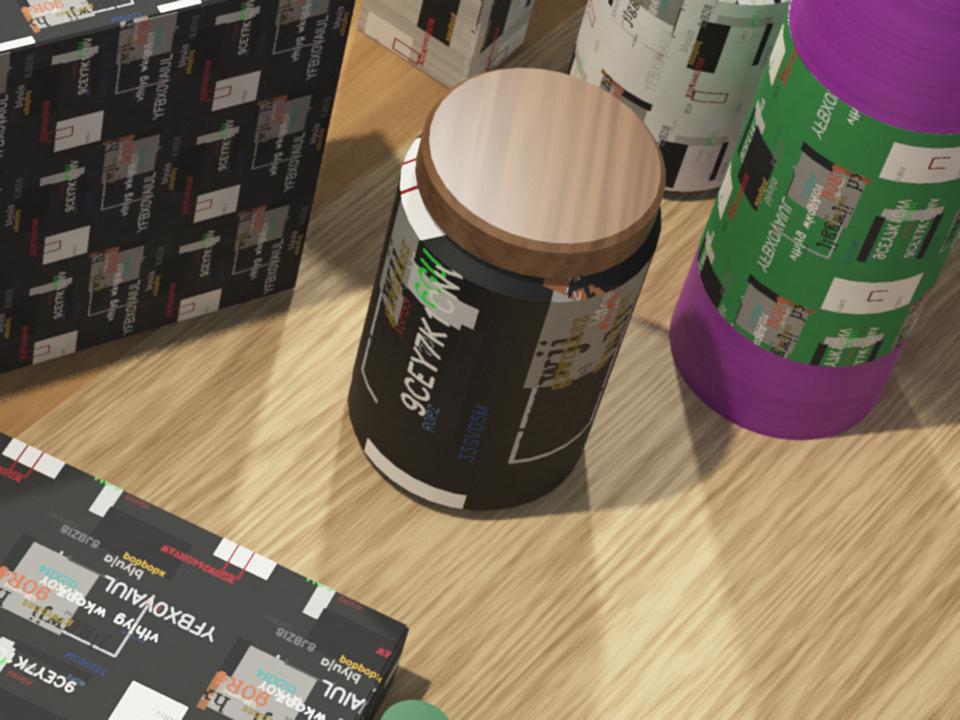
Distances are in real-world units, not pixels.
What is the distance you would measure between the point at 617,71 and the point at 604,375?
14.3cm

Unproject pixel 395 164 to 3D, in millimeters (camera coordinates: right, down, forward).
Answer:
(-30, -68, 966)

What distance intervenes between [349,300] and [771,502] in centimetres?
15.5

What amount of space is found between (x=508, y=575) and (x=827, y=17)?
201 millimetres

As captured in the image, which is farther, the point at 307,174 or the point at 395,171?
the point at 395,171

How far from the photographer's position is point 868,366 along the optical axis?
89.8cm

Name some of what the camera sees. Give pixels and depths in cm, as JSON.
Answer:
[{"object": "jar", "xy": [505, 287], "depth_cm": 79.1}]

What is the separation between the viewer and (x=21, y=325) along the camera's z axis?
86.2 centimetres

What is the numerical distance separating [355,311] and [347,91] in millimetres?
102

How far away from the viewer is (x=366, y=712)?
2.615ft

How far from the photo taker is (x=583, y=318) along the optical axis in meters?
0.803

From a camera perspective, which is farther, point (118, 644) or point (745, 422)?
point (745, 422)

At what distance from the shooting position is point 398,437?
857mm

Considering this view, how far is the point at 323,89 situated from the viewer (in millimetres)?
845

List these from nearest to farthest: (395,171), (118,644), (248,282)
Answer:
(118,644), (248,282), (395,171)

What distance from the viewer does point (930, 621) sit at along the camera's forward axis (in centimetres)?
88.5

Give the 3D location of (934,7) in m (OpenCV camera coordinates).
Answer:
(0.127, -0.099, 0.774)

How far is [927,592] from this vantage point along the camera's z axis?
89.2 cm
